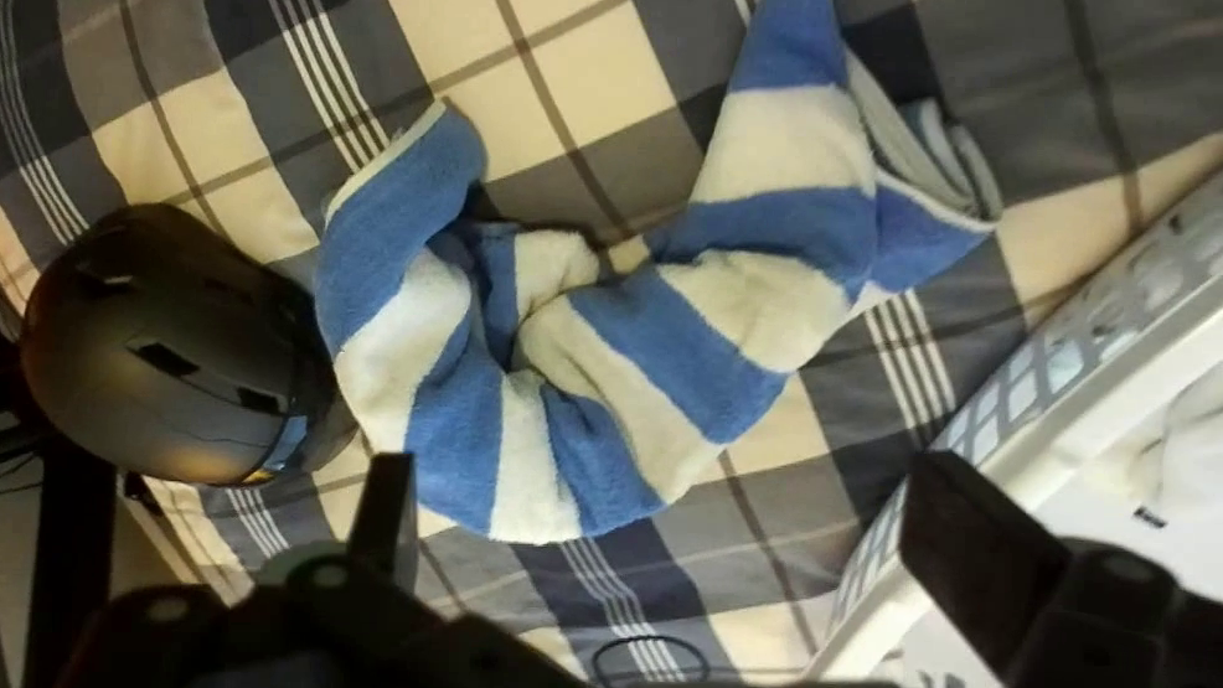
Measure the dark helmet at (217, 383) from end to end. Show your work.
Real size ≈ 29.0 cm
Edge pixels: (43, 271), (328, 454)
Size in the image = √((328 - 43)² + (454 - 271)²) = 339 px
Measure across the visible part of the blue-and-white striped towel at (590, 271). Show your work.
Real size ≈ 40.5 cm
Edge pixels: (378, 449), (853, 53)
Size in the image = √((853 - 378)² + (449 - 53)²) = 618 px
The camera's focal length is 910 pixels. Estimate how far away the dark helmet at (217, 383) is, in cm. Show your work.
Distance = focal length × real size / size in the image = 910 × 29.0 / 339 = 77.8 cm
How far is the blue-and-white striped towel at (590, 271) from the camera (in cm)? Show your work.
Distance = focal length × real size / size in the image = 910 × 40.5 / 618 = 59.6 cm
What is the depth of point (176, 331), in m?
0.73
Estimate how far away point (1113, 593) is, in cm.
11.1
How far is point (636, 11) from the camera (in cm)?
61.3
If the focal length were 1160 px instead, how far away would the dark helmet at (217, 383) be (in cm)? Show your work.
Distance = focal length × real size / size in the image = 1160 × 29.0 / 339 = 99.2 cm
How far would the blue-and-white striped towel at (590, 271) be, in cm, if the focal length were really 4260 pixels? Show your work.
Distance = focal length × real size / size in the image = 4260 × 40.5 / 618 = 279.2 cm
